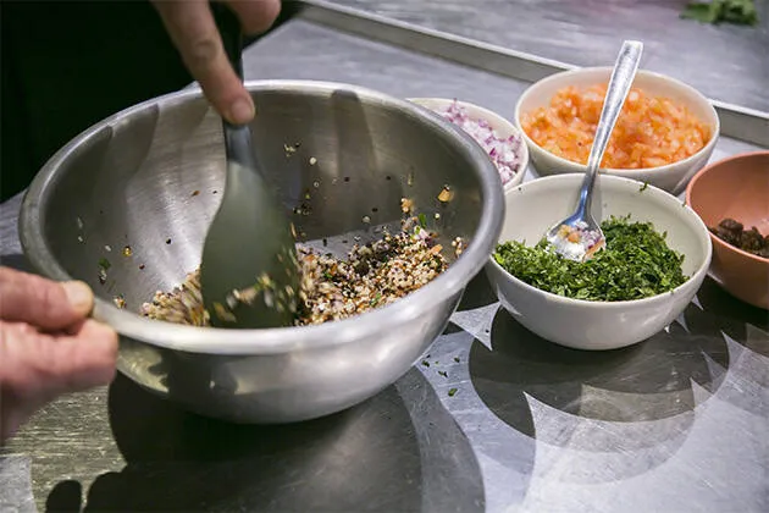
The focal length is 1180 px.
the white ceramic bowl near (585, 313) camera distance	0.678 meters
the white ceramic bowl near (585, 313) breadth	0.134 meters
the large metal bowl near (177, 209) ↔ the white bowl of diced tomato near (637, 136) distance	0.325 meters
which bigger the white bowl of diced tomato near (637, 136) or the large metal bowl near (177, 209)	the large metal bowl
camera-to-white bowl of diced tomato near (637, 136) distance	0.830 meters
